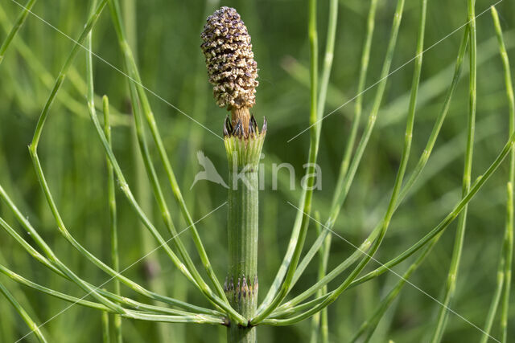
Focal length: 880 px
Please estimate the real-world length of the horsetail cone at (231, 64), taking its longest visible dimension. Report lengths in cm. 2.2 cm
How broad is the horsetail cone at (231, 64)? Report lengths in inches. 0.3 in
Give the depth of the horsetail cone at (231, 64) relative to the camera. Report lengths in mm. 149 mm
